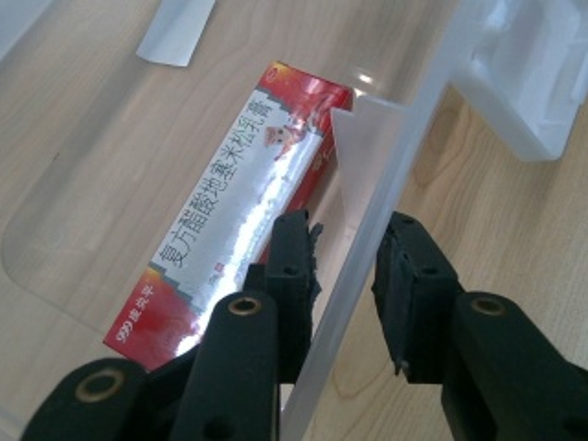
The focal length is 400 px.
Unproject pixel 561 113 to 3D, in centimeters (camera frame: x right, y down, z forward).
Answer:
(9.3, -3.7, 13.5)

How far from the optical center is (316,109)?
0.175 metres

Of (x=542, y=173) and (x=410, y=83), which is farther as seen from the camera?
(x=410, y=83)

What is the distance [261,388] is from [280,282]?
2.7cm

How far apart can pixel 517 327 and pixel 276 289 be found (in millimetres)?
43

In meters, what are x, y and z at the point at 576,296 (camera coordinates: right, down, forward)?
(0.119, 0.032, 0.164)

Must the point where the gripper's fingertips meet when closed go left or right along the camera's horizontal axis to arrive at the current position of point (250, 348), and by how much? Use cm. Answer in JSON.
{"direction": "left", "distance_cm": 1.9}

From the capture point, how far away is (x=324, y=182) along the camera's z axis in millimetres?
184

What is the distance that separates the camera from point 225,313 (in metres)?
0.071

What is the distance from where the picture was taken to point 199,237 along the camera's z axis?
6.48 inches

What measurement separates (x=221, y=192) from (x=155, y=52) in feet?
0.389

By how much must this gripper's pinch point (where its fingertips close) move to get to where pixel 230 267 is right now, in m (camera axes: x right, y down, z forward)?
(-0.037, 0.011, 0.046)

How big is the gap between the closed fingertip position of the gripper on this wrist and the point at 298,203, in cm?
6.2

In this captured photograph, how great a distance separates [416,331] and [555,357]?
2.4cm

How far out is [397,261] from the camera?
0.083 meters

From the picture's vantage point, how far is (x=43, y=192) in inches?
8.44

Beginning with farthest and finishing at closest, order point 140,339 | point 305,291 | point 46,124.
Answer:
point 46,124, point 140,339, point 305,291

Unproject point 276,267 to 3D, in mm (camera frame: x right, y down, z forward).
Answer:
(-4, 10, 82)

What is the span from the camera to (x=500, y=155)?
0.616ft

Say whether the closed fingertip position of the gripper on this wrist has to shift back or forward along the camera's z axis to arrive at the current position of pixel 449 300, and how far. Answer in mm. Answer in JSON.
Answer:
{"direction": "back", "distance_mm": 40}

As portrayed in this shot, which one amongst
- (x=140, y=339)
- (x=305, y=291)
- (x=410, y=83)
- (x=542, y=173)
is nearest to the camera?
(x=305, y=291)

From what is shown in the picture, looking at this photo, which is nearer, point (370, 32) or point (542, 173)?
point (542, 173)

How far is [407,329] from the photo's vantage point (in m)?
0.076

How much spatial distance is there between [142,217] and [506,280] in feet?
0.567

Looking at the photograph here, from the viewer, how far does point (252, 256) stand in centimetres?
16.0

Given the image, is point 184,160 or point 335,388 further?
point 184,160

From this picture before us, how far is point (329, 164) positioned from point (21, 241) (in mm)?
163
